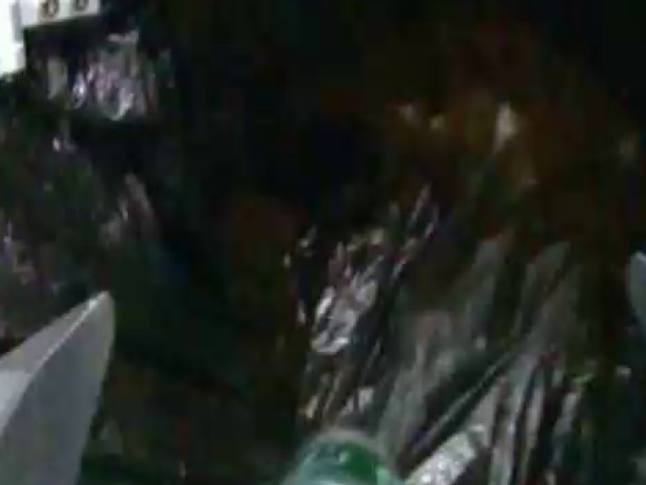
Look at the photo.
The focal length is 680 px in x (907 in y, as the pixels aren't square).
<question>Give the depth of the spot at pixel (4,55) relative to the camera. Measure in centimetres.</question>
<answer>Estimated at 20.9 cm.</answer>
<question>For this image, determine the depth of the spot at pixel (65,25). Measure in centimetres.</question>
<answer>It's roughly 24.6 cm from the lens.</answer>
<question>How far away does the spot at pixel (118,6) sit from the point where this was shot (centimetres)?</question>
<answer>It's about 26.4 cm away.</answer>
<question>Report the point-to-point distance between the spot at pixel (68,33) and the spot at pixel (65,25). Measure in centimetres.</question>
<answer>The distance is about 0.3 cm.</answer>
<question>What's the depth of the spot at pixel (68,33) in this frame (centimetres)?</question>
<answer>24.9 cm.</answer>
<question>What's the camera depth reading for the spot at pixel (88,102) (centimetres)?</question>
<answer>26.3 cm.</answer>
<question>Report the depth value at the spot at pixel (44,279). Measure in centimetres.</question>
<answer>Approximately 25.0 cm.</answer>
